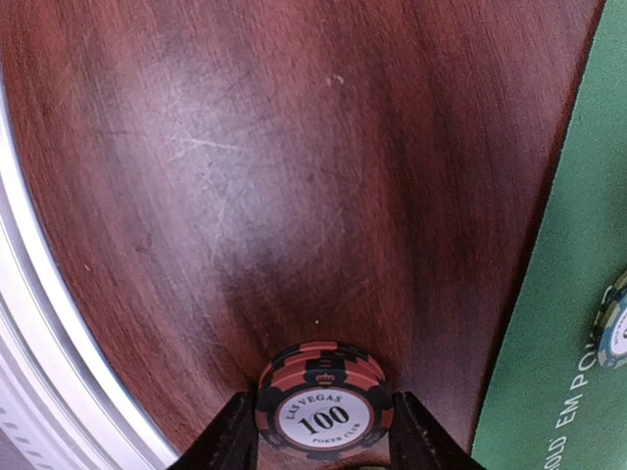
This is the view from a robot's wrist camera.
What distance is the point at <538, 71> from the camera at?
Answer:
around 7.1 centimetres
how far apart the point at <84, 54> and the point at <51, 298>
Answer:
around 8.0 centimetres
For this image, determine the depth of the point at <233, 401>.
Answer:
around 8.3 centimetres
